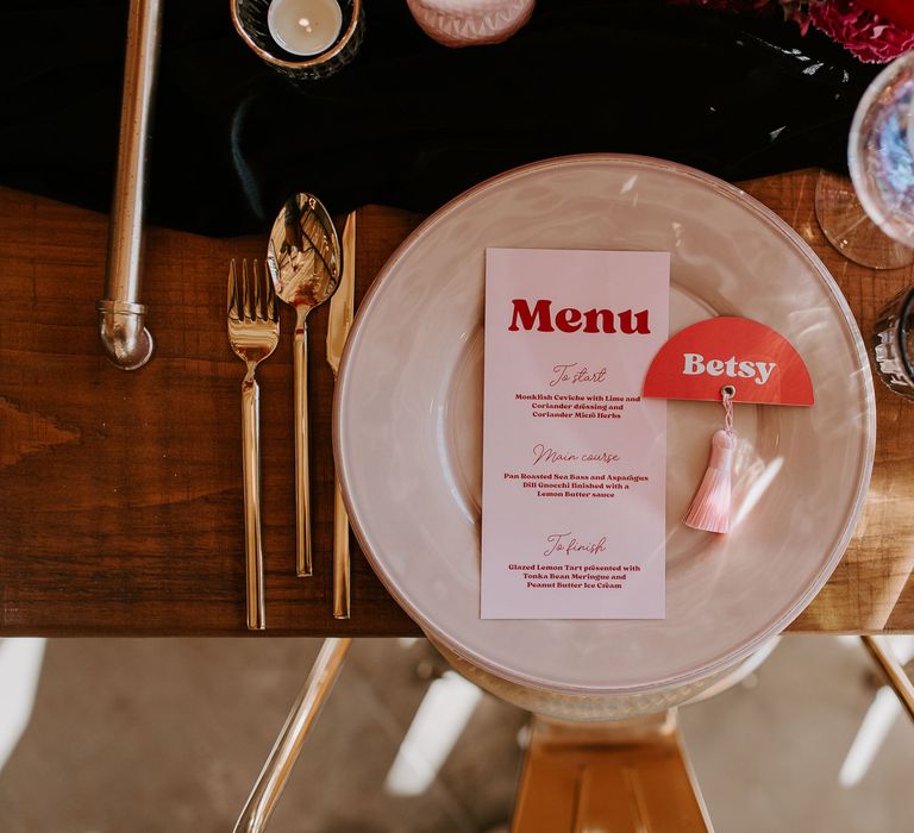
Longest visible extent of the gold knife at pixel (335, 355)? Report lengths in inches.
=> I make the gold knife at pixel (335, 355) about 9.3 inches.
Longest visible extent of the gold spoon at pixel (302, 289)? Report lengths in inches.
=> I make the gold spoon at pixel (302, 289) about 8.8 inches.
Longest visible extent of the gold fork at pixel (250, 349)? Report lengths in inches.
=> I make the gold fork at pixel (250, 349) about 8.6 inches.
